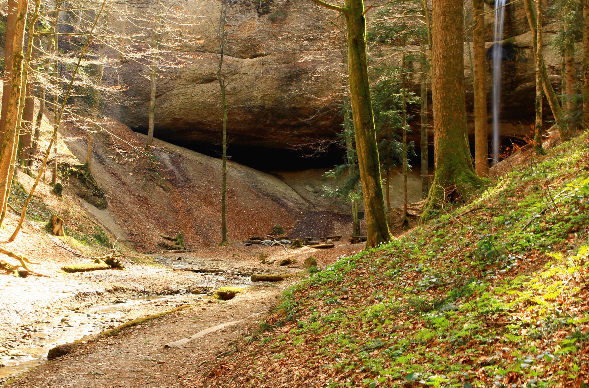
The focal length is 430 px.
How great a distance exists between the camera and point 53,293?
9.48 meters

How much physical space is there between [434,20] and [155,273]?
1045cm

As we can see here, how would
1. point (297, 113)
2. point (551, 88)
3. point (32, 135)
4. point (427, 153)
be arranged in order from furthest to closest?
point (297, 113), point (427, 153), point (32, 135), point (551, 88)

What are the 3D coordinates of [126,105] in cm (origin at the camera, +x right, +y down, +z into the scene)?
(-1189, -629, 3068)

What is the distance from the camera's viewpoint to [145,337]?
739 centimetres

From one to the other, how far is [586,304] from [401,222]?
1355 centimetres

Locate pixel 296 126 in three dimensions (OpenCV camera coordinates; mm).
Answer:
(119, -4816, 30786)

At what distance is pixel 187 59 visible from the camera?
1214 inches

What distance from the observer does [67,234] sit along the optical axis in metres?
14.8

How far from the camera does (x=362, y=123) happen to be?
929 cm

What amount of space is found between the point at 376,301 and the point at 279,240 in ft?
58.1

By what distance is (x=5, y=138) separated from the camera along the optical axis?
9.92 meters

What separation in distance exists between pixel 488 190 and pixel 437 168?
1.55 meters

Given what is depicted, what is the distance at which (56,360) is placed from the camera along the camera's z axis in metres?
6.39

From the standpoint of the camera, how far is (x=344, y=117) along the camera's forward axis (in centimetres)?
2146

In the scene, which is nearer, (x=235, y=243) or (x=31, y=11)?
(x=31, y=11)

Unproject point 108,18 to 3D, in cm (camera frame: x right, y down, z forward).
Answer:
(-1172, -1104, 2720)

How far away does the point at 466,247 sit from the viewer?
6.34 meters

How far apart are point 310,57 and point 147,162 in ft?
42.8

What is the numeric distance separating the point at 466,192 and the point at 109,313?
26.1ft

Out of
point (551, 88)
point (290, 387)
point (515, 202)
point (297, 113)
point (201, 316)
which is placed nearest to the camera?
point (290, 387)

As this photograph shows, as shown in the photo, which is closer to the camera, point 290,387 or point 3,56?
point 290,387

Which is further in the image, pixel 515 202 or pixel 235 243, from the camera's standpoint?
pixel 235 243
